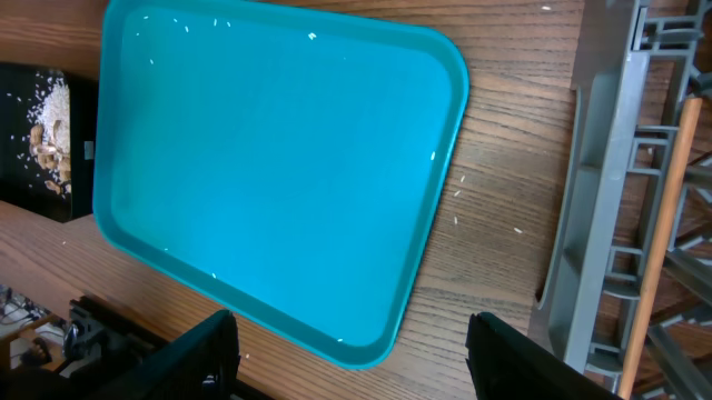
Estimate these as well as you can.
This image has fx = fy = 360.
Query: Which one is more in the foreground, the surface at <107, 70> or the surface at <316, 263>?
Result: surface at <316, 263>
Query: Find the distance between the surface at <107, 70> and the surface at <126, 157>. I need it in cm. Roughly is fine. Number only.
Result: 10
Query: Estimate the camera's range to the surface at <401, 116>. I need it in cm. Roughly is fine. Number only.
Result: 30
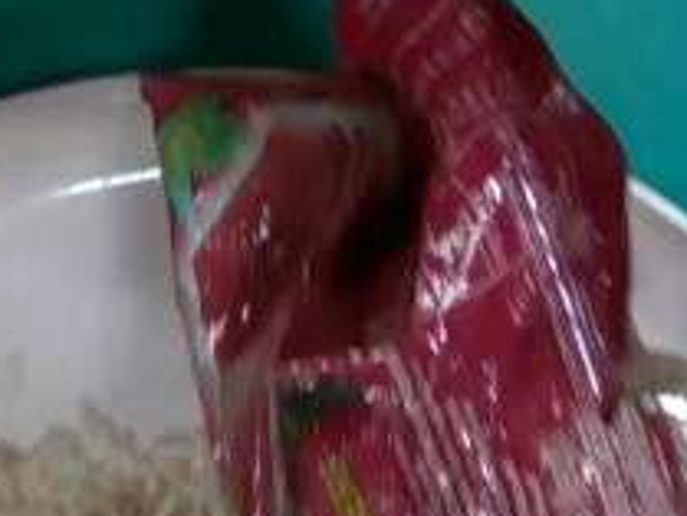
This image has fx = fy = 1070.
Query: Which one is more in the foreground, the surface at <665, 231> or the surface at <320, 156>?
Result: surface at <320, 156>
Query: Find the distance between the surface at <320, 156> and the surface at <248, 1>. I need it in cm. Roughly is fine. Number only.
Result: 4
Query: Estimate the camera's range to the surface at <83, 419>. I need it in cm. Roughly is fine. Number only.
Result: 14
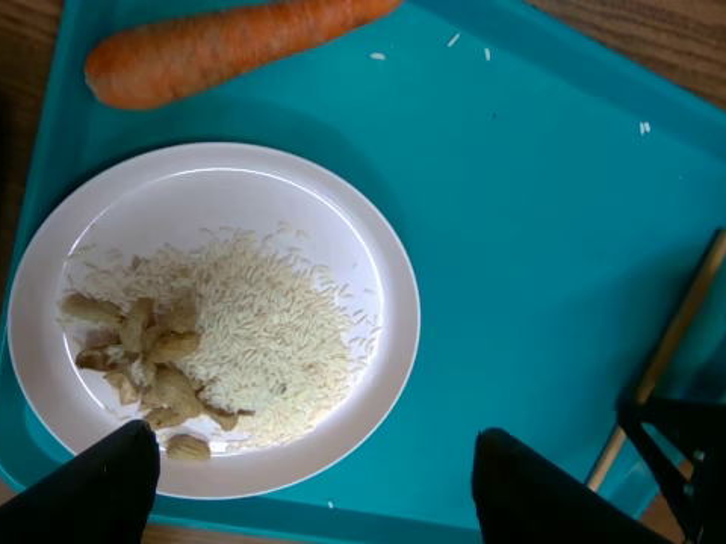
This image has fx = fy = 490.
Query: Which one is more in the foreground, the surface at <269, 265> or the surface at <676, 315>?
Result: surface at <269, 265>
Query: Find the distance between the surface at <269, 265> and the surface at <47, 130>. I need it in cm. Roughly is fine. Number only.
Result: 11
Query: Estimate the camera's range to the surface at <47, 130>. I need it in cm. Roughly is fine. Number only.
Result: 17
